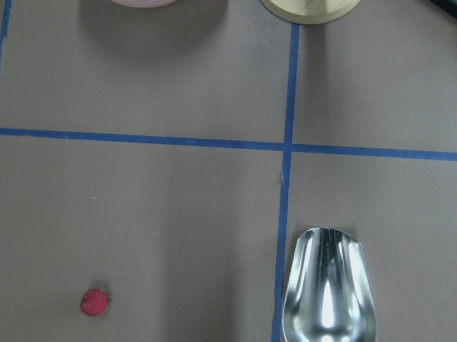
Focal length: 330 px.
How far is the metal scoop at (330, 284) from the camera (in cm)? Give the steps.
Actual span ≈ 8.8 cm
Endpoints: (288, 284), (368, 284)
Apparent span = 368 − 288 = 80 px
Distance from the camera = focal length × actual span / apparent span = 330 × 8.8 / 80 = 36.3 cm
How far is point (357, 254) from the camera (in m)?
0.37
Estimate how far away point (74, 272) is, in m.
0.42
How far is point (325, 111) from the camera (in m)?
0.40
